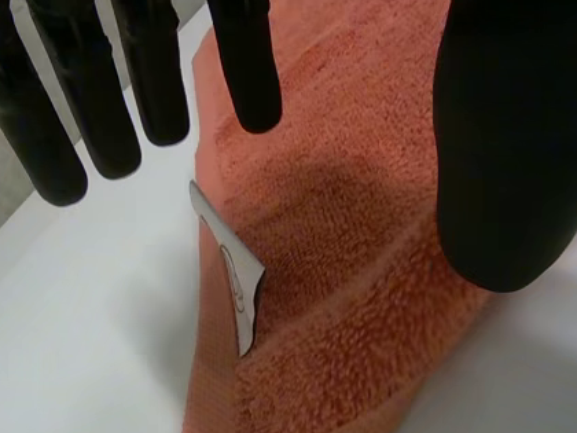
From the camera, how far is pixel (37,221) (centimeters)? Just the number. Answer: 43.6
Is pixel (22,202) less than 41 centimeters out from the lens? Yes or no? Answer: No.
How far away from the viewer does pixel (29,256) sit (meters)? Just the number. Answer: 0.383
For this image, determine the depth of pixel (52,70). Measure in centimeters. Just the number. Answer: 52.3
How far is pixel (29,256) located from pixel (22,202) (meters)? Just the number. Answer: 0.174
